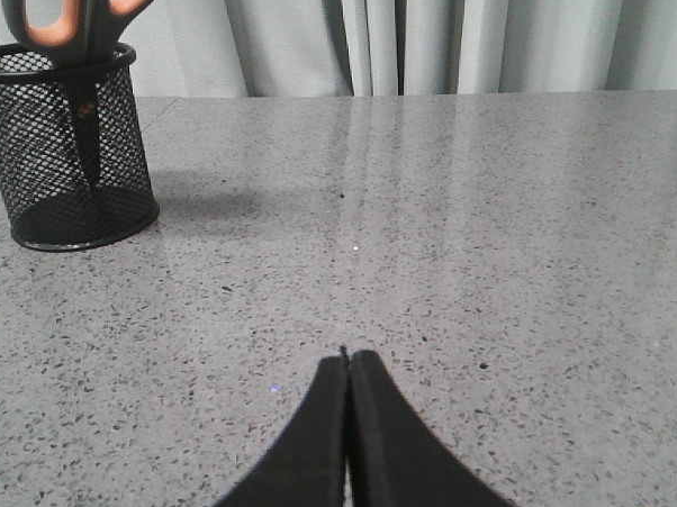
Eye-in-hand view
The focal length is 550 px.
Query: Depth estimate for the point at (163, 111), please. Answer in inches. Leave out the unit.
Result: 20.9
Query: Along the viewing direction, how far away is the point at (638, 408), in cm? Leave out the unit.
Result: 19.8
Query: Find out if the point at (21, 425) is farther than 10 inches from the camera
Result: No
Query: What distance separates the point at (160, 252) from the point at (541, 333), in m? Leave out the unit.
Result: 0.199
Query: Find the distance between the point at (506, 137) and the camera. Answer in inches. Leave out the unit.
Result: 17.7
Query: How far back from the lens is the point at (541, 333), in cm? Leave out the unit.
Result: 23.5
